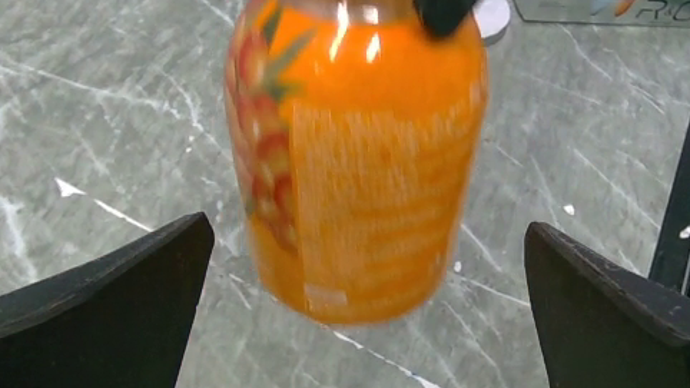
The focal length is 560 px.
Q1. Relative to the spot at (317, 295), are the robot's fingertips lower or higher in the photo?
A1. higher

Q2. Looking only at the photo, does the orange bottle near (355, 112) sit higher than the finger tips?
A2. yes

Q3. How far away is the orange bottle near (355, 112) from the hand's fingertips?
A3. 5.0 cm

